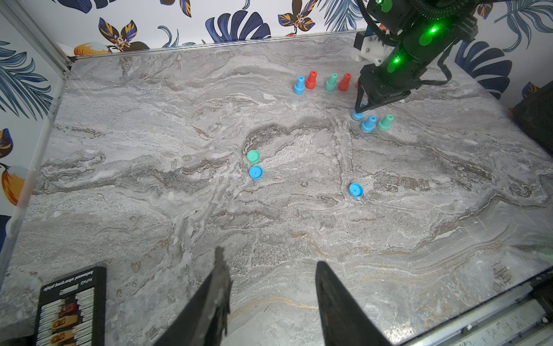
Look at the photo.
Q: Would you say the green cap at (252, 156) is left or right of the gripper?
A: left
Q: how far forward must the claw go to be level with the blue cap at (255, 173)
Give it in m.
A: 0.265m
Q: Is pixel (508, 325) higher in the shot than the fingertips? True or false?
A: false
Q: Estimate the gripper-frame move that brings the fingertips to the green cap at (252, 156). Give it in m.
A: left by 0.040m / down by 0.080m / forward by 0.296m
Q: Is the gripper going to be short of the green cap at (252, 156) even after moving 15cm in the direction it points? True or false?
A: true
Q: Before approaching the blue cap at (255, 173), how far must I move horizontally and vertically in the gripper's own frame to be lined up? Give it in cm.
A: left by 3.2cm / down by 9.8cm
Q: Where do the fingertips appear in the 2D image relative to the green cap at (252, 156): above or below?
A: below
